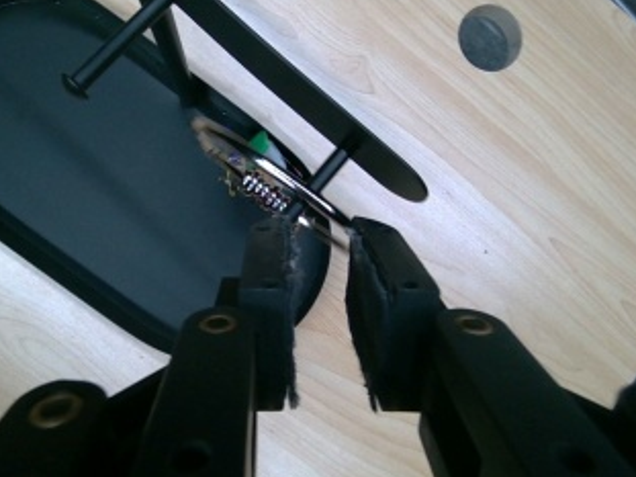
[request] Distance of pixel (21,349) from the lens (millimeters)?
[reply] 283 mm
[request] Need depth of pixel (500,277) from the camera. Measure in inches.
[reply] 13.4 in
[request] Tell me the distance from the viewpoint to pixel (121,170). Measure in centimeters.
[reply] 29.1 cm
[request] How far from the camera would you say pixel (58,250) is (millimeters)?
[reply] 286 mm
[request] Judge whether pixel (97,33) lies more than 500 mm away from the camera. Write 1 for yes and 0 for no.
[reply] 0
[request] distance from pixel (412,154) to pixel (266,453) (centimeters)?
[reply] 23.7 cm
